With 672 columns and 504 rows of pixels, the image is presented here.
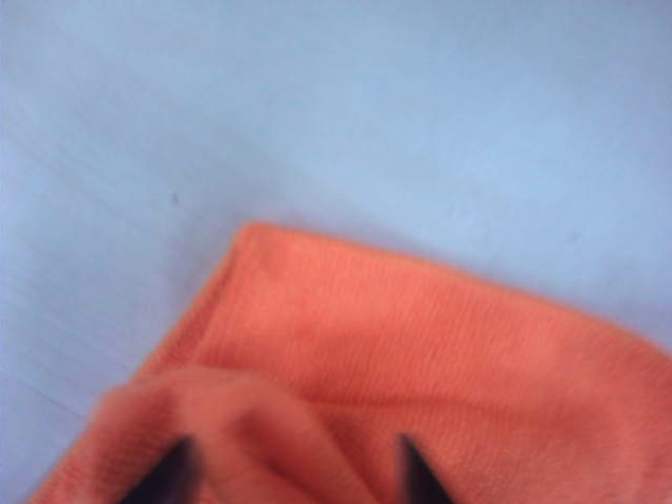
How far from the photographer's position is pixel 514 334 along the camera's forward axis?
0.488 feet

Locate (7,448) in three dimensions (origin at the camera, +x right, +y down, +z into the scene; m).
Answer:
(-0.114, 0.068, 0.168)

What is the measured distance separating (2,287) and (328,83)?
0.124 meters

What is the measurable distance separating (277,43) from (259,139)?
0.028m

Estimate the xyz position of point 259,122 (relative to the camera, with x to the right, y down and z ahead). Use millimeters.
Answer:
(-23, -39, 145)

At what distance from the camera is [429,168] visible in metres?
0.144

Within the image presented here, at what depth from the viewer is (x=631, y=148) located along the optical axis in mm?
140

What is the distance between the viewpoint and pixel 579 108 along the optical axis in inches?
5.46

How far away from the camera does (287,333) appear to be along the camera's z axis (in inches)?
6.00

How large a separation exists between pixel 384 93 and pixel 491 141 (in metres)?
0.035

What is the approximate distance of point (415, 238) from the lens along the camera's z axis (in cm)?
14.8

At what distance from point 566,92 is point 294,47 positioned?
0.261 ft

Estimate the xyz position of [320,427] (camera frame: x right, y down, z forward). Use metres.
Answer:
(-0.005, 0.053, 0.147)

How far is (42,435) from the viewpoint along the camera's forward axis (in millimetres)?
166

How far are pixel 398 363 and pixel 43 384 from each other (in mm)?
118

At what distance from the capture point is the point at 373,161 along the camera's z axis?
145 millimetres

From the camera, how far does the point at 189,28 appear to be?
142 millimetres

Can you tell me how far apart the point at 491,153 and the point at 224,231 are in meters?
0.084
